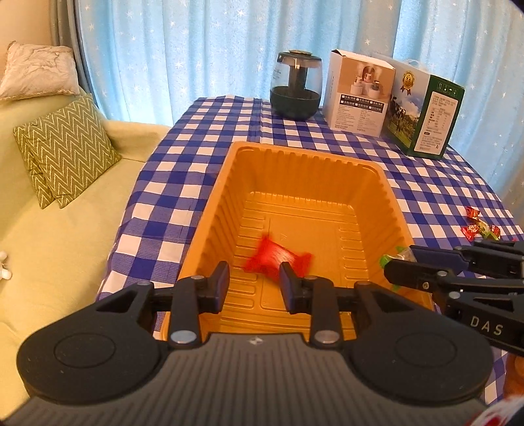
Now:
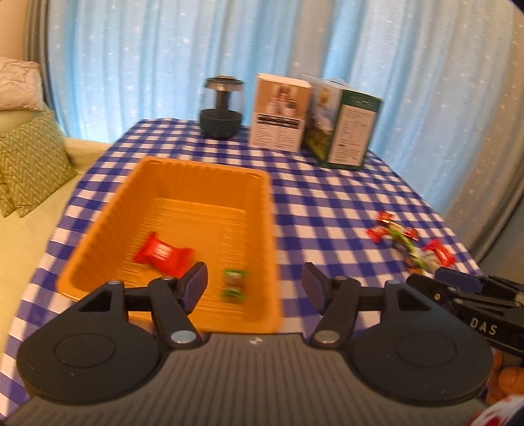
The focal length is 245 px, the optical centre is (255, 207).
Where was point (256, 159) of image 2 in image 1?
[343, 144]
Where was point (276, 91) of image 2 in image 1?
[361, 71]
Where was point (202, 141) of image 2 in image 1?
[278, 122]
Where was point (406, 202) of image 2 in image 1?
[484, 196]
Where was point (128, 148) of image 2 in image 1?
[194, 129]
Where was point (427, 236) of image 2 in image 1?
[505, 234]
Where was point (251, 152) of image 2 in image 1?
[335, 136]
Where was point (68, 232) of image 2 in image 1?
[137, 239]
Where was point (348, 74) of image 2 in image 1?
[417, 56]
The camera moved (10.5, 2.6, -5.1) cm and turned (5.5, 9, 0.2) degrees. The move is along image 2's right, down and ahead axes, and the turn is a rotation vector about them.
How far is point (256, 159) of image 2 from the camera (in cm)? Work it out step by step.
In image 1: (343, 144)
Lens distortion: too large to triangulate
Estimated depth ≈ 56.6 cm
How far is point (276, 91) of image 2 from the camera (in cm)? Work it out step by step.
In image 1: (361, 71)
Lens distortion: too large to triangulate
Estimated depth ≈ 54.3 cm
